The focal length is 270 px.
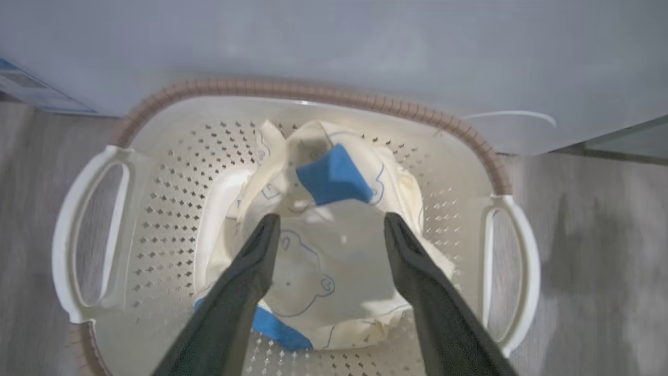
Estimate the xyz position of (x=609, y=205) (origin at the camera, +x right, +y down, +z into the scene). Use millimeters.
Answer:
(420, 27, 396)

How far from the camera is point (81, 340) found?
16.9cm

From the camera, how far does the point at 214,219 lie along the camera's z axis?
1.007 feet

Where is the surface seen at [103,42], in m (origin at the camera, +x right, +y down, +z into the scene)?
(-0.160, -0.101, 0.178)

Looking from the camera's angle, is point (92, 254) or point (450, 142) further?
point (92, 254)

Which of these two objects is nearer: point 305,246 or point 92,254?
point 305,246

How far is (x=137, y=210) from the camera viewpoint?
22.8cm

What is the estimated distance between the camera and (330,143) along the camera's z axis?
215mm

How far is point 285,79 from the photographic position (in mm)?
214

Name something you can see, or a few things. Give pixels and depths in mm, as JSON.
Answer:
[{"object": "cream basket", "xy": [313, 91], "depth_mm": 216}, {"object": "clothes", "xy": [335, 264], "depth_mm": 191}]

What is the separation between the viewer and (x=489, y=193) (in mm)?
206

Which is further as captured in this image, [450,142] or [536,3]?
[450,142]

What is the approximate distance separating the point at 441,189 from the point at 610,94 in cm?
14.5

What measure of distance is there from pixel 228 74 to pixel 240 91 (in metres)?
0.016

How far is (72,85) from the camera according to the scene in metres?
0.246

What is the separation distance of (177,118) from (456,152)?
0.236m

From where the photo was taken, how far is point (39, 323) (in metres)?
0.302

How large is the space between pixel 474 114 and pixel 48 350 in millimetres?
533
